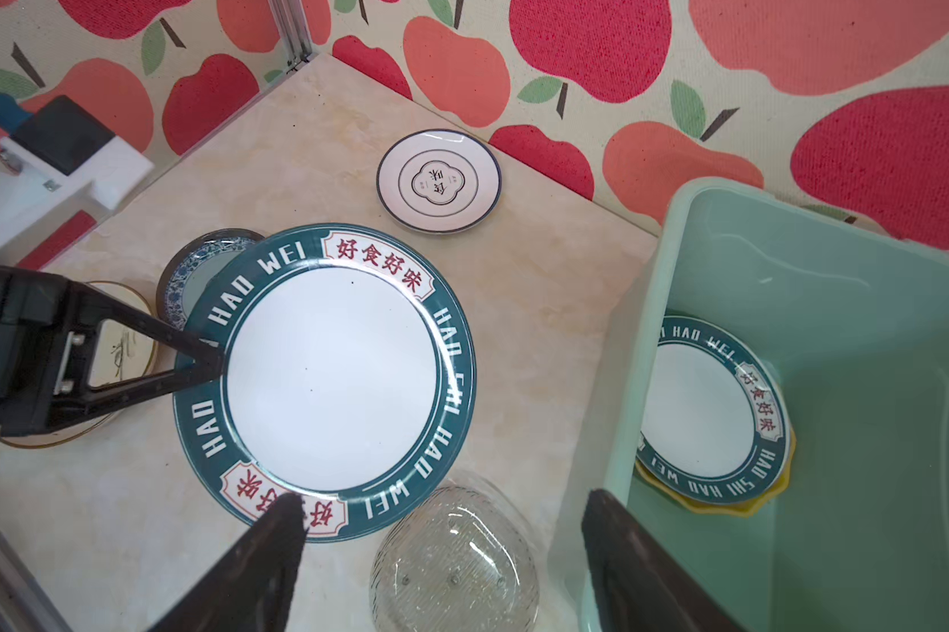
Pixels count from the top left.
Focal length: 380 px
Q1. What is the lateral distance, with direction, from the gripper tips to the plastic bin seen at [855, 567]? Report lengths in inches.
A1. Right by 13.4 in.

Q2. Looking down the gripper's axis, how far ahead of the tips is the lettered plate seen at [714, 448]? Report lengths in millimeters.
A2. About 225 mm.

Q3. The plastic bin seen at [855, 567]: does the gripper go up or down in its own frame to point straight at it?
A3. Down.

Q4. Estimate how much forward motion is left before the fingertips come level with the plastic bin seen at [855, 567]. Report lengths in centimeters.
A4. About 12.1 cm.

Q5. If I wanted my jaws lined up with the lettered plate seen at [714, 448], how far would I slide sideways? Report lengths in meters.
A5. Right by 0.286 m.

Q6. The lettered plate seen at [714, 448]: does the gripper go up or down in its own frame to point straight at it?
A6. Down.

